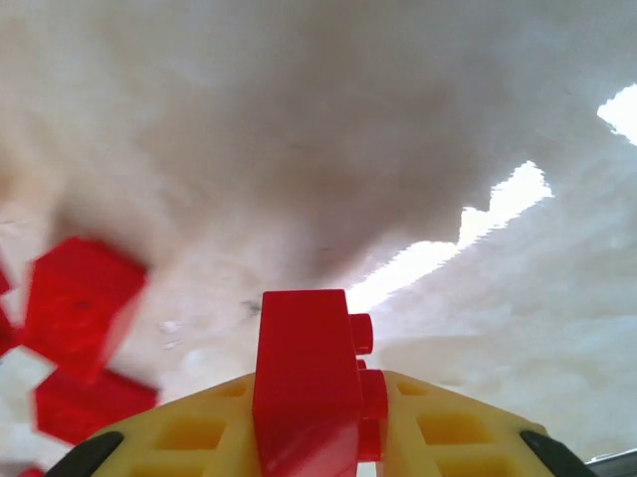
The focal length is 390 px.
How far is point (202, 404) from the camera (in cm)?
7.3
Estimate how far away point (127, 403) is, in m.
0.180
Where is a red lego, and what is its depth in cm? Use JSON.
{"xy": [87, 285], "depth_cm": 13.1}
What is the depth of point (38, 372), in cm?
19.7
